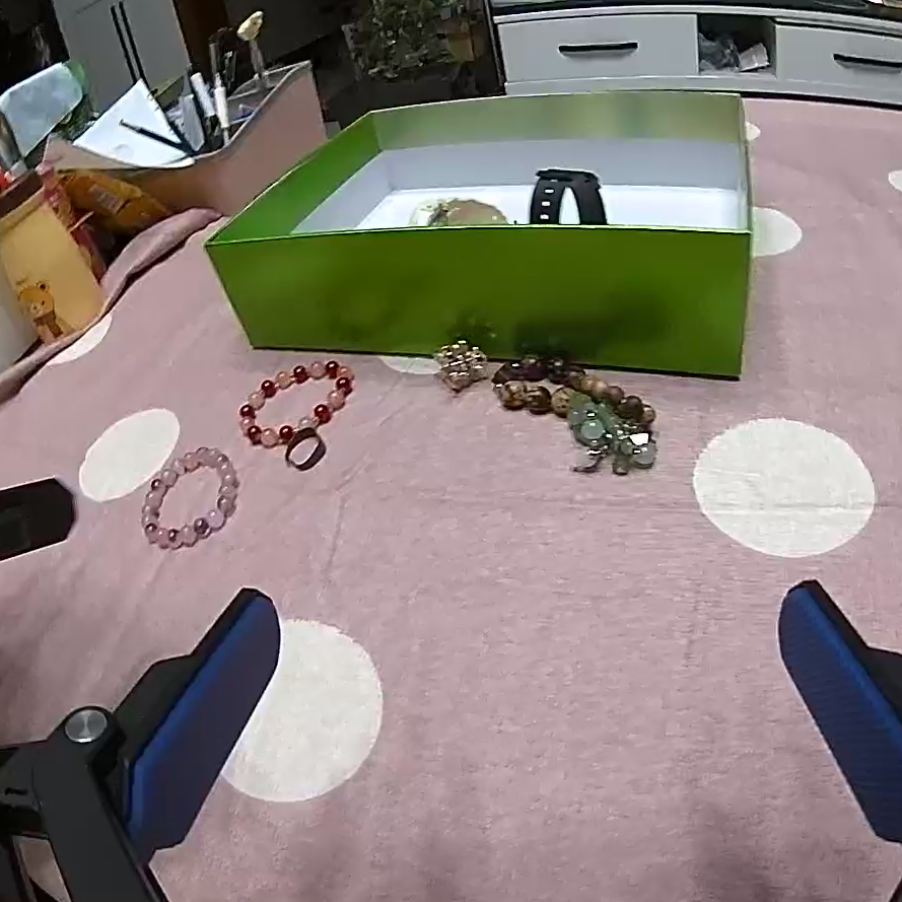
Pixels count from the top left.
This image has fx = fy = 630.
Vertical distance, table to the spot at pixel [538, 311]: 31 mm.
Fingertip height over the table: 75 mm.
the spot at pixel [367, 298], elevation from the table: 36 mm.
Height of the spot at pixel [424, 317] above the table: 25 mm.
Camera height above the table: 191 mm.
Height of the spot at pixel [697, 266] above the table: 58 mm.
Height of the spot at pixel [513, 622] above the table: 0 mm.
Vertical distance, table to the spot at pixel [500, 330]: 20 mm.
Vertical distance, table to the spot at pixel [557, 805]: 0 mm.
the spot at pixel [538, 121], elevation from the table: 53 mm.
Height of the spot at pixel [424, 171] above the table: 17 mm.
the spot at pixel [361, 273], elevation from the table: 51 mm.
